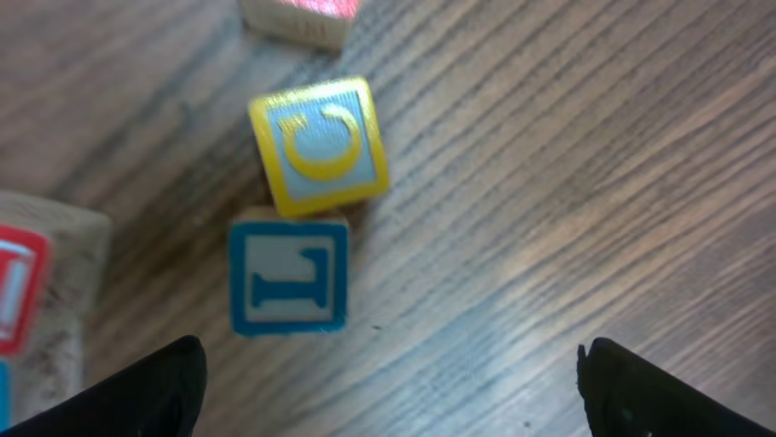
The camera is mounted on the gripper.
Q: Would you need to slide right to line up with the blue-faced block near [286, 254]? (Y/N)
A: N
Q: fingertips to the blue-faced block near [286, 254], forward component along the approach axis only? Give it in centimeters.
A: 1.5 centimeters
